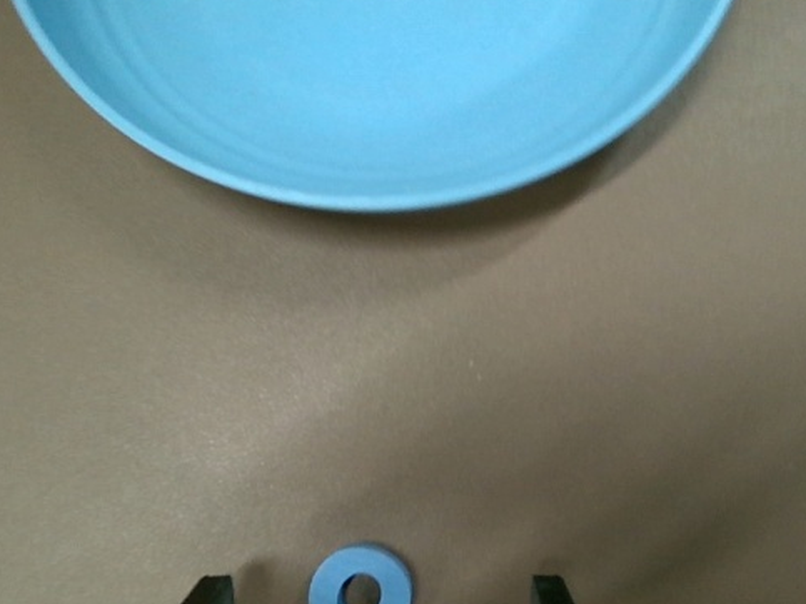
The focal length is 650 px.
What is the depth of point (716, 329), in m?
0.18
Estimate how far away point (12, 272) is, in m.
0.18
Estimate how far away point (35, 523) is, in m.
0.17
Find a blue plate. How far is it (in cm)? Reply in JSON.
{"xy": [371, 80], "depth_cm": 18.2}
